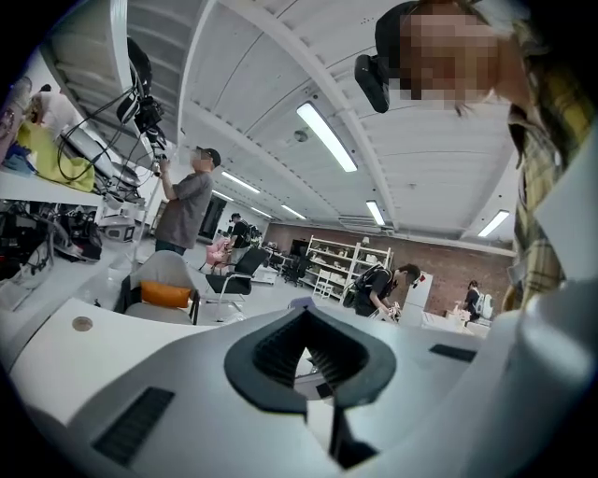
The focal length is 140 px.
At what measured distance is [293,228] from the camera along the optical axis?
5888 millimetres

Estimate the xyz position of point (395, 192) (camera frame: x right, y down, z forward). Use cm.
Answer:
(197.6, -93.3, 255.6)

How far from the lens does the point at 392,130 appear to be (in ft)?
4.430

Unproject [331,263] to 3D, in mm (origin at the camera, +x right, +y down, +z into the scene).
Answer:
(1041, 917, 4760)

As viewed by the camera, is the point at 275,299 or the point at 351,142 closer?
the point at 351,142

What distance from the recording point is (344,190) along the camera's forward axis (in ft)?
10.725

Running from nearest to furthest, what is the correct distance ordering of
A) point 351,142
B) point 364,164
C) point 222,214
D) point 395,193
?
point 351,142, point 364,164, point 395,193, point 222,214

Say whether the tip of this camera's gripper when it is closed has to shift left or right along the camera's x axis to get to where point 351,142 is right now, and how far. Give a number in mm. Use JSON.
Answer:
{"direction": "right", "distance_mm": 756}

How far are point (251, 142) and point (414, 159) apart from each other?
9.428ft

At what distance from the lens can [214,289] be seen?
1.387m

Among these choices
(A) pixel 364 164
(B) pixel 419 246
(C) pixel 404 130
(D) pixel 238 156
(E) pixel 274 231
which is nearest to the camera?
(C) pixel 404 130

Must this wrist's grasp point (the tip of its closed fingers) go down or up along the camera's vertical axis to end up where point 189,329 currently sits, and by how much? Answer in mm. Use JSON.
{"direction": "down", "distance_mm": 235}

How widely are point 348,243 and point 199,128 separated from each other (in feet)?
17.076

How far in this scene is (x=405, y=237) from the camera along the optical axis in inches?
147.80

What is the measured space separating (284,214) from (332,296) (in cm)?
347.6

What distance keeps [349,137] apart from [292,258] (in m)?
4.224

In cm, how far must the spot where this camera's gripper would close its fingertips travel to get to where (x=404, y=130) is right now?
222.0

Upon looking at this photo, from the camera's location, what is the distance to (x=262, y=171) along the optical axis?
3.516 m

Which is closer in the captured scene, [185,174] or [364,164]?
[364,164]

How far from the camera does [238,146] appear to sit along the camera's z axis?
264.6 cm

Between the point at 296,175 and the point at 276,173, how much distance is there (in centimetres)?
57.7

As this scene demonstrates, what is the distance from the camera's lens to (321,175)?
2.955 m

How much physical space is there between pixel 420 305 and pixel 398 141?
3.655 m

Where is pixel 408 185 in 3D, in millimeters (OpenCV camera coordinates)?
(2010, -974, 2172)

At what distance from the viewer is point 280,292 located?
3453 millimetres

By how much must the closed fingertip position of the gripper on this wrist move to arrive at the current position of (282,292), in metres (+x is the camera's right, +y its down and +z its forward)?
(-0.485, 1.387, 3.383)
